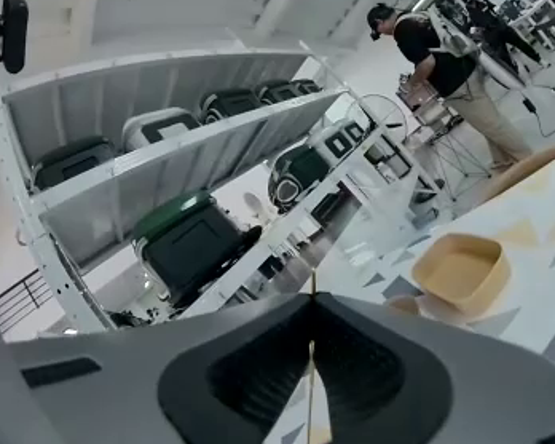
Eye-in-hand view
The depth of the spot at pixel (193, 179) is 1132 mm.
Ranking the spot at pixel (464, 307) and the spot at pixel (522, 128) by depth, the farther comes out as the spot at pixel (522, 128).
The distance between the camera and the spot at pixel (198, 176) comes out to 1139 mm.
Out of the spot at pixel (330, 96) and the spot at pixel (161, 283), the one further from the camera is the spot at pixel (330, 96).
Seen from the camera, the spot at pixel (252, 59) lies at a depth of 1254 mm.
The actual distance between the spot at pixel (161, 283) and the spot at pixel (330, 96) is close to 1476 mm.
